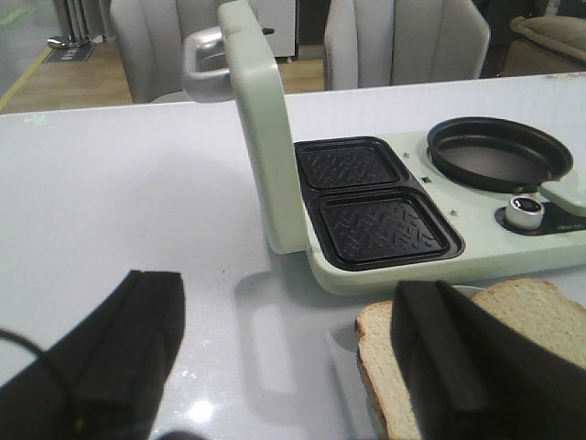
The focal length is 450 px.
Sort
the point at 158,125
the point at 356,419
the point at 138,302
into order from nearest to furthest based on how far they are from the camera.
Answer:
1. the point at 138,302
2. the point at 356,419
3. the point at 158,125

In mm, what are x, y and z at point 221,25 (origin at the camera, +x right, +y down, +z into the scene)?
(-68, -162, 420)

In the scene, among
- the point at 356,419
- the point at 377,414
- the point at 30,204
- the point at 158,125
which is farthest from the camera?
the point at 158,125

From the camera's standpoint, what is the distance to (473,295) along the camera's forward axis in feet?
1.422

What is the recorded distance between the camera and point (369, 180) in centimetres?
52.7

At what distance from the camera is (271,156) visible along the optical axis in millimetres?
311

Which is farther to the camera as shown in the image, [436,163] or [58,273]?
[436,163]

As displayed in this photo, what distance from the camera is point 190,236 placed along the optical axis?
1.745ft

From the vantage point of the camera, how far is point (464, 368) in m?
0.082

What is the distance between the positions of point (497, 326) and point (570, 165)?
1.719 ft

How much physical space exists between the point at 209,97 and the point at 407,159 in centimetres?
30.5

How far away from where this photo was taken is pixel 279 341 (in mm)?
410

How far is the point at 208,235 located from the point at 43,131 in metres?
0.408

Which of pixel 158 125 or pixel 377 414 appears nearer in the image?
pixel 377 414

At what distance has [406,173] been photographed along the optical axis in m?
0.531

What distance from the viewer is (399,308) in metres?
0.106

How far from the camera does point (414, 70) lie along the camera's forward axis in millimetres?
1385

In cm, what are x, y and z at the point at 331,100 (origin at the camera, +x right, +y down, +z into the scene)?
(7.3, -19.1, 86.4)

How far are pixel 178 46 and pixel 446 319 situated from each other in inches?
66.69

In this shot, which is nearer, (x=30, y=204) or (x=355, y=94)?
(x=30, y=204)

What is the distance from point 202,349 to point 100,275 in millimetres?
154

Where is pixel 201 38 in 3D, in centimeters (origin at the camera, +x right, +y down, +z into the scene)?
(-8.5, -14.9, 41.9)
